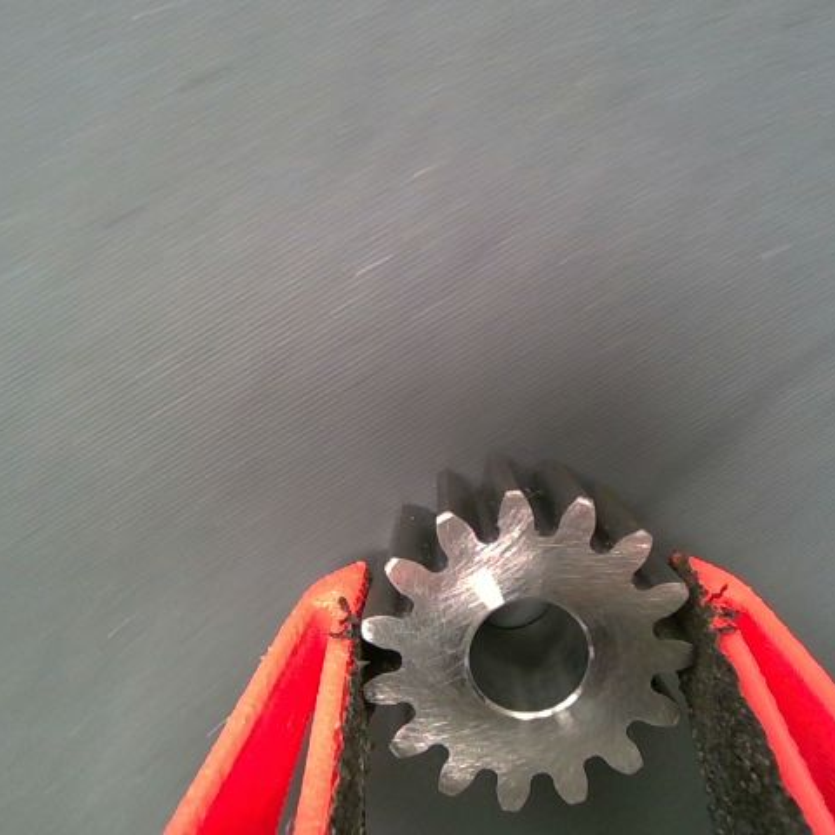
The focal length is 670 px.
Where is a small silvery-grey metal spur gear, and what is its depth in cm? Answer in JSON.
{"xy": [527, 644], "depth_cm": 9.2}
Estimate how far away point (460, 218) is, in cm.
9.5
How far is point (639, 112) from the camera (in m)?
0.094
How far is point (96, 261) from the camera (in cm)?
9.3
